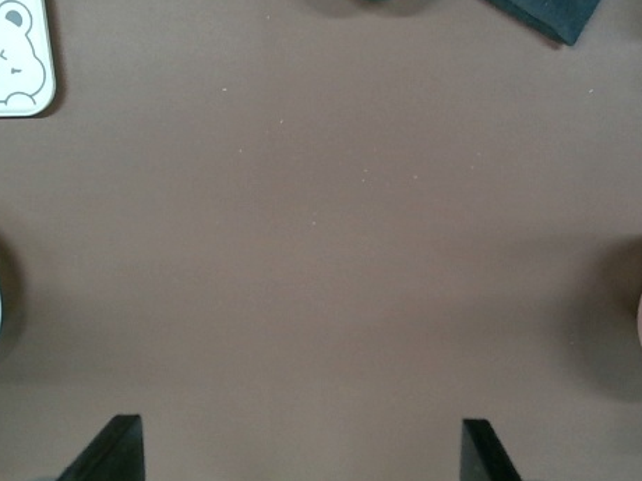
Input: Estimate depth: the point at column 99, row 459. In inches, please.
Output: 5.0
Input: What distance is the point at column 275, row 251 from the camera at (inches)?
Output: 23.4
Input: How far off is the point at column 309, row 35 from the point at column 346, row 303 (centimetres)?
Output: 28.6
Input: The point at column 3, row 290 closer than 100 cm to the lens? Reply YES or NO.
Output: YES
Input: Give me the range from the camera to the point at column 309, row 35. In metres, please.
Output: 0.536
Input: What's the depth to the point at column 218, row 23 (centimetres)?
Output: 53.7
